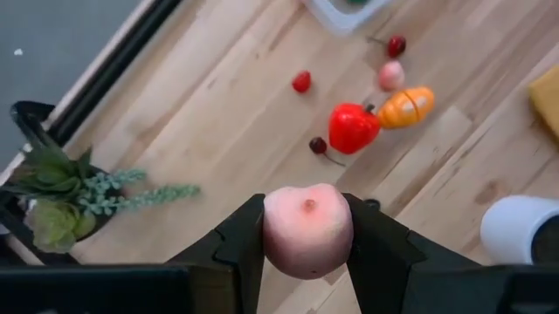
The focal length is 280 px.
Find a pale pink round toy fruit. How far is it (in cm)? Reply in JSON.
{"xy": [307, 213], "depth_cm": 8.8}
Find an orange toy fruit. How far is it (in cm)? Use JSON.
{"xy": [404, 110], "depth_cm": 33.1}
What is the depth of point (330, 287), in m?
0.37
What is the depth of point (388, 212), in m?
0.36
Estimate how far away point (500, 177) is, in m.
0.35
